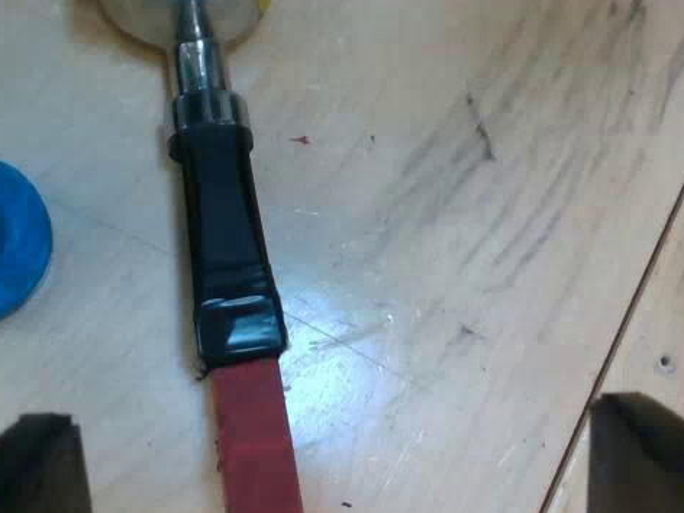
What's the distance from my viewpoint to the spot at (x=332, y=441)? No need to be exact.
27 cm
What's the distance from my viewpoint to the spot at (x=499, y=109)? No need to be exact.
30 cm
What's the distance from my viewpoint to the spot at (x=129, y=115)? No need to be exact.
28 cm
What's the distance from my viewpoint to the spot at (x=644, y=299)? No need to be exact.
30 cm
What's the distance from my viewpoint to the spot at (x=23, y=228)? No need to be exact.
25 cm
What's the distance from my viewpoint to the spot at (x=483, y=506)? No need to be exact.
27 cm
